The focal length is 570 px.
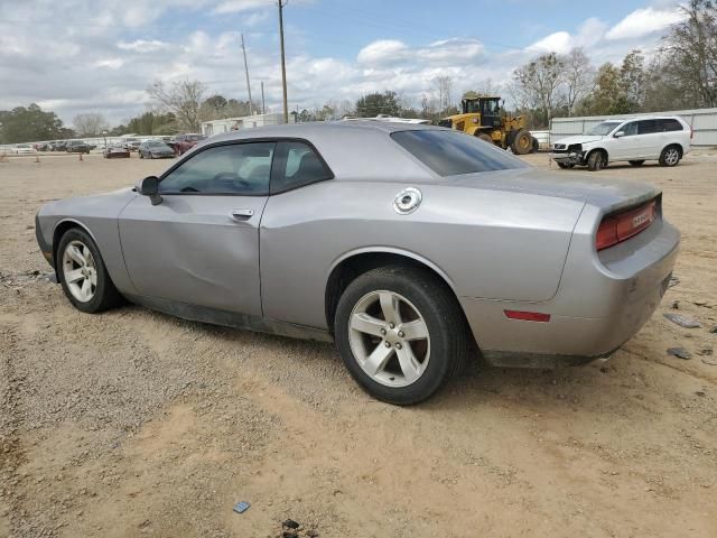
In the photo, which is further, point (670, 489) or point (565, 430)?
point (565, 430)

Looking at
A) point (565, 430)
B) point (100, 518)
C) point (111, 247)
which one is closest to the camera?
point (100, 518)

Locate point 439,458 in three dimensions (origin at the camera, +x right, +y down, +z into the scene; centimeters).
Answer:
(37, 86, 257)

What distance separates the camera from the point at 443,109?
209ft

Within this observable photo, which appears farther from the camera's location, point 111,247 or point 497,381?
point 111,247

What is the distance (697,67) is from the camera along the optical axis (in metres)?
40.9

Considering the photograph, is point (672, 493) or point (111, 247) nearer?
point (672, 493)

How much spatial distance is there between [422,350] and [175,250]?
1.78 m

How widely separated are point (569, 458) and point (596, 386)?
0.77 meters

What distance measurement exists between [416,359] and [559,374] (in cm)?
99

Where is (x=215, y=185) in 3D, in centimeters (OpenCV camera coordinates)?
(-93, -54, 367)

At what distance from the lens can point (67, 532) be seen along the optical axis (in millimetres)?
2148

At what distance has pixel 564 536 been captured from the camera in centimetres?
207

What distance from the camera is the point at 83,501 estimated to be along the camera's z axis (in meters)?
2.33

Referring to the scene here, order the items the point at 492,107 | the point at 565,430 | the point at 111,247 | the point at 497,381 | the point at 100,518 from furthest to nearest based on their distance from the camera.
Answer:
1. the point at 492,107
2. the point at 111,247
3. the point at 497,381
4. the point at 565,430
5. the point at 100,518

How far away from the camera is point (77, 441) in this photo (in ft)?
9.07

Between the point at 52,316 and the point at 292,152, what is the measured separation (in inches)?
103

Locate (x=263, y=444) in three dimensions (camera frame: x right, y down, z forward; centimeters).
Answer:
(-46, 85, 273)

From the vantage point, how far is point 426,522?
2.17 meters

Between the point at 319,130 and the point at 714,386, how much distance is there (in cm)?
268

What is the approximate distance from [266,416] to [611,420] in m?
1.76

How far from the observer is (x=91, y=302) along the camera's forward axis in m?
4.46

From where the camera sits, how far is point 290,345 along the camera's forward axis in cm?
388
